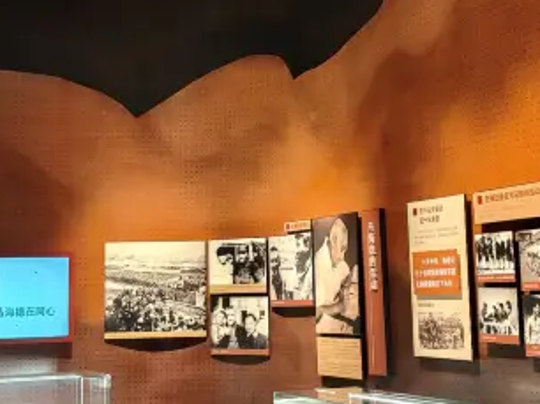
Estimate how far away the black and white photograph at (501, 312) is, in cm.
616.8
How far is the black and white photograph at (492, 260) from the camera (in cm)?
620.7
